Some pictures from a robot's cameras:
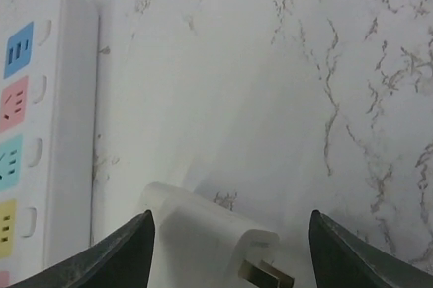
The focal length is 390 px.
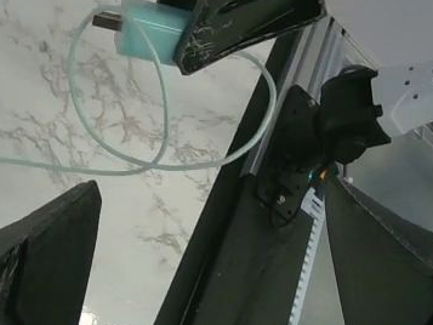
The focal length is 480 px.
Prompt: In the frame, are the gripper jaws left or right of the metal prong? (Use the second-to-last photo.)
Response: Left.

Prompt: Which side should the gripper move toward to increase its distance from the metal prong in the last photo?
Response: Right.

